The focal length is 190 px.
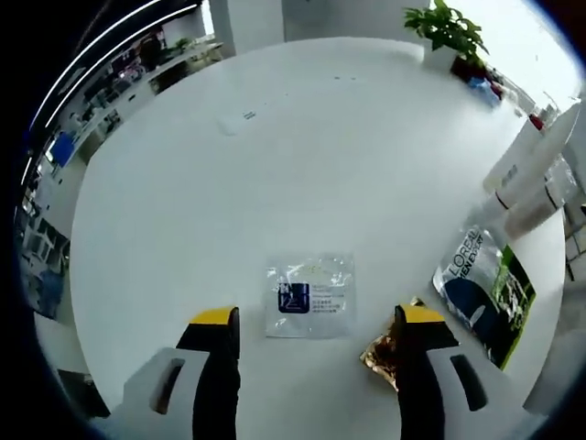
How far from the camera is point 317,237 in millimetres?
153

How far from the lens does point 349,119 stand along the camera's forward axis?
0.740ft

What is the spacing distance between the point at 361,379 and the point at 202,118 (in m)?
0.391

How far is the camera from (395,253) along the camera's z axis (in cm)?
14.5

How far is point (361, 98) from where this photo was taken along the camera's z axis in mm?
257

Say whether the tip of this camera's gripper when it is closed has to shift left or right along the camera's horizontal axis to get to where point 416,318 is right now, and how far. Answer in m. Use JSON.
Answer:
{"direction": "right", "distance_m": 0.058}

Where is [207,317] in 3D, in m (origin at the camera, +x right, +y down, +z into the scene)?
(-0.056, 0.049, 0.084)

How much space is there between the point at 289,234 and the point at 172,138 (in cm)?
27.1

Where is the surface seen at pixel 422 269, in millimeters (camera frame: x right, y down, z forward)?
(90, 35, 138)

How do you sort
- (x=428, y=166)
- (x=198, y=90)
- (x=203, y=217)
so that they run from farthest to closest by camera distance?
1. (x=198, y=90)
2. (x=428, y=166)
3. (x=203, y=217)

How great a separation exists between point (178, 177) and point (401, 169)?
26.0 cm

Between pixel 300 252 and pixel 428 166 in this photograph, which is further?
pixel 428 166

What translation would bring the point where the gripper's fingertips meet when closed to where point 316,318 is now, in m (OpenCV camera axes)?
(0.005, 0.015, 0.001)

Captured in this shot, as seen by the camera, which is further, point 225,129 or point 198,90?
point 198,90

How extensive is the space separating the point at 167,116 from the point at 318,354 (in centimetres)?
48.8

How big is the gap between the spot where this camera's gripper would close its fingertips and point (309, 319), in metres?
0.015

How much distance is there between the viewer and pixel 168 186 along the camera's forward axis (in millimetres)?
184

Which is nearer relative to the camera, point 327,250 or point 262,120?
point 327,250

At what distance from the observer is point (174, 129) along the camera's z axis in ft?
0.810

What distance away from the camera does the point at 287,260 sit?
0.474 ft

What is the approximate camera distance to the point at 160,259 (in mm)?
144

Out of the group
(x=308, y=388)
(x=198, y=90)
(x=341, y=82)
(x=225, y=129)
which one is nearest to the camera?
(x=308, y=388)

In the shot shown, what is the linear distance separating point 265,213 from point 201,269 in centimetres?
7.5

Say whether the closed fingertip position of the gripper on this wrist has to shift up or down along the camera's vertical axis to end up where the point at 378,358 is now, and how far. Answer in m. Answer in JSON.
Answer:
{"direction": "down", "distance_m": 0.045}

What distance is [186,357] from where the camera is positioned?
51mm

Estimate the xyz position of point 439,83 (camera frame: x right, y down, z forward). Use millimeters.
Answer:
(362, -407, 351)

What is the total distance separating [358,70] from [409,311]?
18.89 inches
